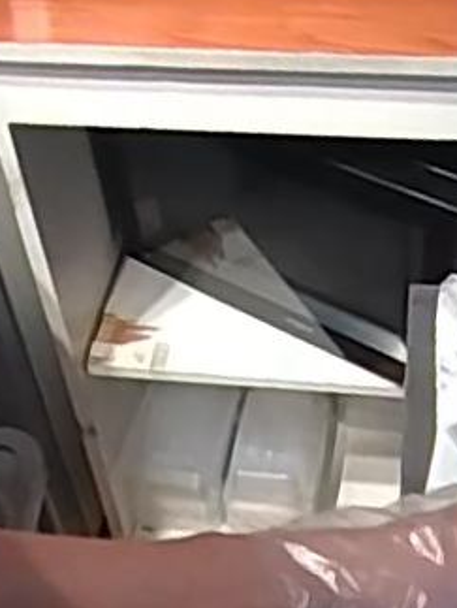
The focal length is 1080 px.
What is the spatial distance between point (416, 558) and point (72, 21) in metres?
0.655

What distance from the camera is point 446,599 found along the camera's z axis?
1.327ft

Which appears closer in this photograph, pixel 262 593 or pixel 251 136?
pixel 262 593

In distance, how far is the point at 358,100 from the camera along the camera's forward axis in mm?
883

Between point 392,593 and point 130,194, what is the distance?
92.6 cm

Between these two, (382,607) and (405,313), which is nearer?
(382,607)

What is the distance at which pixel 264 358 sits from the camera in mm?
1228

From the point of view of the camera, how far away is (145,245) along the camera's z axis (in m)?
1.290

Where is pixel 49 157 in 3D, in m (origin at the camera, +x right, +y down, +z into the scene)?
(-0.171, -0.141, 1.047)

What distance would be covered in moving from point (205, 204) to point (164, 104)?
306 millimetres

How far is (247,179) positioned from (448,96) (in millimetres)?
287

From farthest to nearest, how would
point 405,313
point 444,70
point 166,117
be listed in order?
point 405,313
point 166,117
point 444,70

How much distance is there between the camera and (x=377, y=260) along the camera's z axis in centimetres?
107.8

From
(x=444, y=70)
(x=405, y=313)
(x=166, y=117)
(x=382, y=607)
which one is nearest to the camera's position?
(x=382, y=607)

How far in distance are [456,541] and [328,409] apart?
1065 millimetres

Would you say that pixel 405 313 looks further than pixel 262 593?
Yes

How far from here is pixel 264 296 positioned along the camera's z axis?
121.7cm

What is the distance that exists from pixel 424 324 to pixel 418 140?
0.249m

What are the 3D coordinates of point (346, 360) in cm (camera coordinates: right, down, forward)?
(12.8, 6.0, 118.0)

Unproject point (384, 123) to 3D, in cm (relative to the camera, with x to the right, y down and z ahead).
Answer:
(13.1, -15.1, 89.7)

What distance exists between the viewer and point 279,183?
3.516 feet

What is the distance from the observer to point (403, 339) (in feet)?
3.651

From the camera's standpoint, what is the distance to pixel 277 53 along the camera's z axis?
2.772 ft
